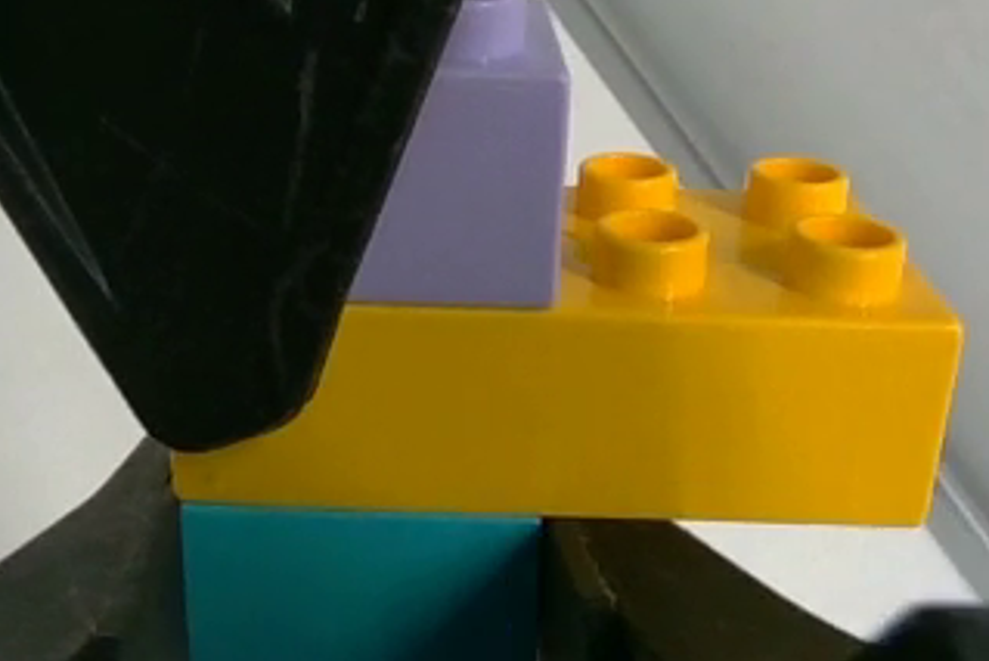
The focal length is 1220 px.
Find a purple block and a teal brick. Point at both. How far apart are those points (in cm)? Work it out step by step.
Purple block: at (469, 224), depth ≈ 9.4 cm
Teal brick: at (339, 597), depth ≈ 10.7 cm
Difference across the image ≈ 3.4 cm
Depth difference = 10.7 − 9.4 = 1.3 cm
Total distance = √(difference across the image² + depth difference²) = √(3.4² + 1.3²) = 3.6 cm
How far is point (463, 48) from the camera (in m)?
0.090
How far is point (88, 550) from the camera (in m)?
0.098
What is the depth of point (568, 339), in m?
0.098
